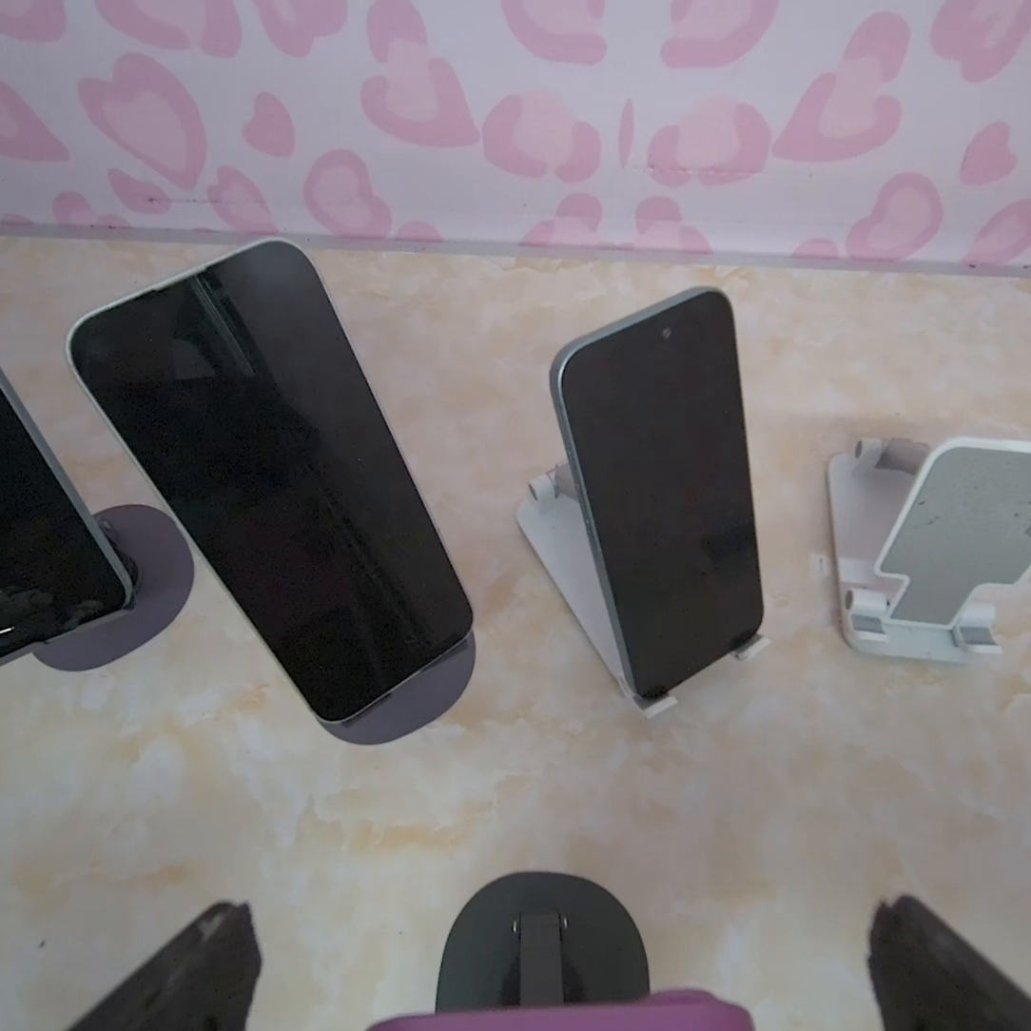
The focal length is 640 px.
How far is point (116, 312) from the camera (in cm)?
16.9
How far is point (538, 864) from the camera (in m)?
0.270
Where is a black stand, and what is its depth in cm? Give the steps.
Pixel: (547, 944)
Opposite edges: (446, 944), (640, 934)
Size in the image = √((640 − 446)² + (944 − 934)²) = 194 px
Physical size ≈ 7.8 cm
Depth = focal length × physical size ÷ size in the image = 640 × 7.8 ÷ 194 = 25.7 cm
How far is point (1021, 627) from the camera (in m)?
0.318
